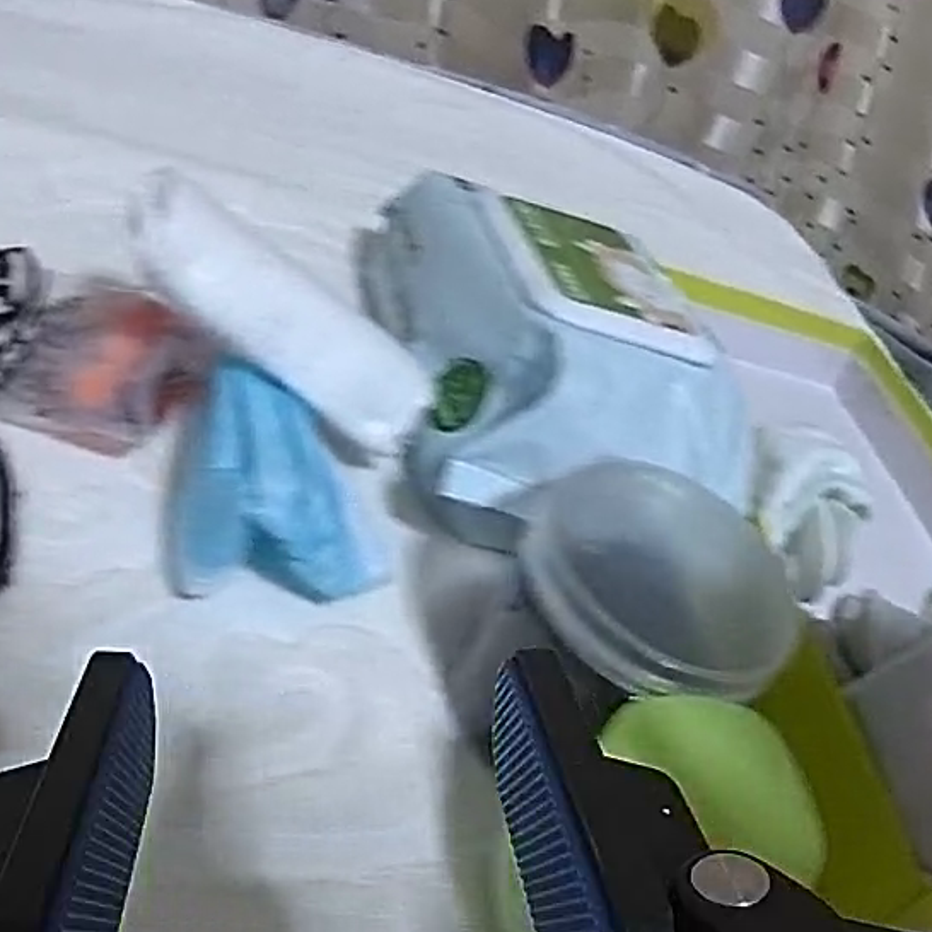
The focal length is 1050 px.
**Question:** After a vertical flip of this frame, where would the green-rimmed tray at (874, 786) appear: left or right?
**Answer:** Right

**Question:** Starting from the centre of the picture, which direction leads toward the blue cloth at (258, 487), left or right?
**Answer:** Left

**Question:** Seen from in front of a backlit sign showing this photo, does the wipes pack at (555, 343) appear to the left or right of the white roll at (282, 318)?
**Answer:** Right

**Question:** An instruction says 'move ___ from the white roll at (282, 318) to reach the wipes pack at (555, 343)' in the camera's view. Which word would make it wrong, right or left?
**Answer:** Left

